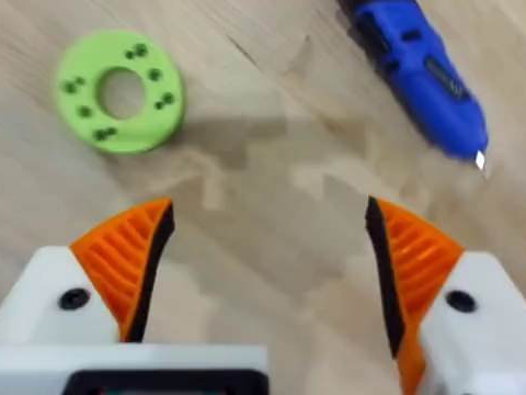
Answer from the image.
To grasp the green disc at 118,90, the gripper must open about 8.9 centimeters.
